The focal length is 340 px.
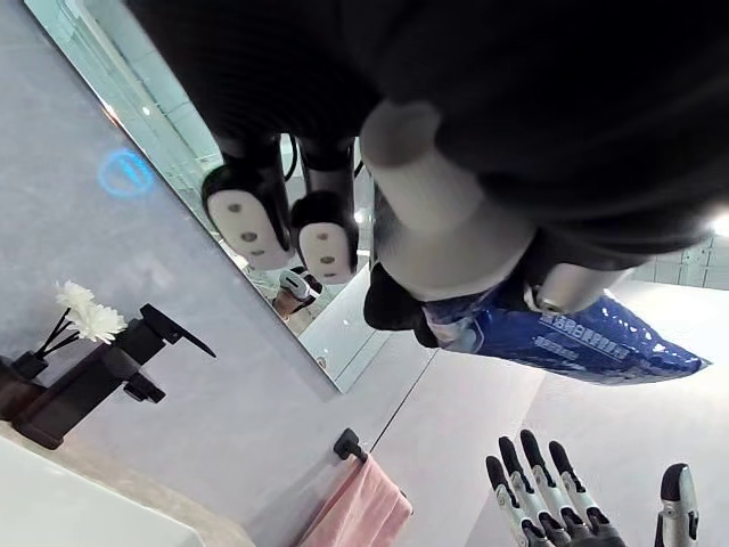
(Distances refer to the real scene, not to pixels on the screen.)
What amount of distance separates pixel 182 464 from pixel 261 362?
18.1 cm

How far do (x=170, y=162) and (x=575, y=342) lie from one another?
51.6 centimetres

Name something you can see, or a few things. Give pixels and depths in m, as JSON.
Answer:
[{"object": "tube", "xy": [557, 336], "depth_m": 0.137}]

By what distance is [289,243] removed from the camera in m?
0.11

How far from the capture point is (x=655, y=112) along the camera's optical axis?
4.4cm

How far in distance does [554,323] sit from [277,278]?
0.52 meters

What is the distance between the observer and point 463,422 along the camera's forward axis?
114.4 centimetres

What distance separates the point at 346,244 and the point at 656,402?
1.30 meters

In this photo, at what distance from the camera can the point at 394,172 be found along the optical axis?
0.06 meters

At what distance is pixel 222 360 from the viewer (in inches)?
21.60

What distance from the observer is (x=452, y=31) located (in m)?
0.04

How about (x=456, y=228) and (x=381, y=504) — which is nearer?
(x=456, y=228)

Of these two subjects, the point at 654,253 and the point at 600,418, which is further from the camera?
the point at 600,418

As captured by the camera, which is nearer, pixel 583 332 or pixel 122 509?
pixel 583 332

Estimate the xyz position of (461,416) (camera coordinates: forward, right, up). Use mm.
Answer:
(1142, 291, -434)

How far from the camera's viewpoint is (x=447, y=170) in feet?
0.20

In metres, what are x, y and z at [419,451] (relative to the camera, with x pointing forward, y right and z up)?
(1.029, 0.137, -0.496)

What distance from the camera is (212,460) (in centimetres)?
55.6
